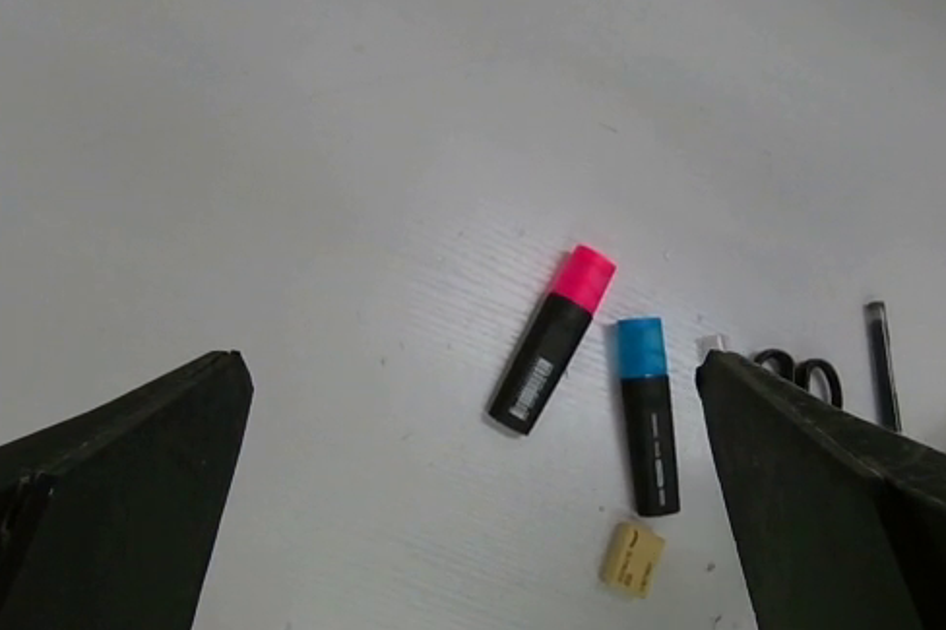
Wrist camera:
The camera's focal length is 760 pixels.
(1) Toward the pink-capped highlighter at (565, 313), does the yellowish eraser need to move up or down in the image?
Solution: up
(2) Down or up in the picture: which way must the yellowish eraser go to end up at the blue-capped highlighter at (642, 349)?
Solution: up
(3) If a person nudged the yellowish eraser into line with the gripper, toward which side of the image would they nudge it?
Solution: left
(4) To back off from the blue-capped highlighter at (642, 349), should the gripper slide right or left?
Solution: left
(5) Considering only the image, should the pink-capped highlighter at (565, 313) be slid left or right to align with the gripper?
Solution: left
